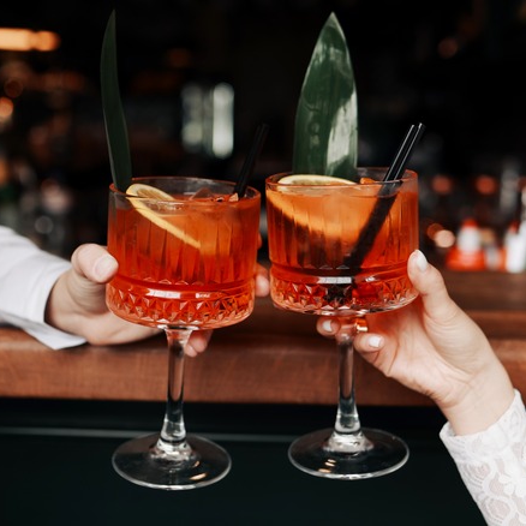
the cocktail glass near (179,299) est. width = 8.8 cm
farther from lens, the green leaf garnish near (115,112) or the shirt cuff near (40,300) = the shirt cuff
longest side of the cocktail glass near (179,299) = 18.5 cm
